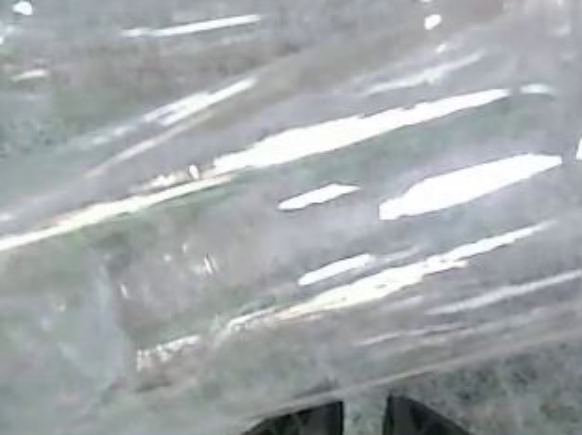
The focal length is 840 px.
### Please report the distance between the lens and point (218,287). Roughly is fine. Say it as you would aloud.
Five inches.

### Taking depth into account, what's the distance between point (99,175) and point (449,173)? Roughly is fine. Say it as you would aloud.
Two inches.

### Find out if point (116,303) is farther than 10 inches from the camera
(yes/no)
No.

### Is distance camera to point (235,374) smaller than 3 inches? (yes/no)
No.

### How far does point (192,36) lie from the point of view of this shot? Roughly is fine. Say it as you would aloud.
Six inches.

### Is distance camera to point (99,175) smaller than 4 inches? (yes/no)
No.

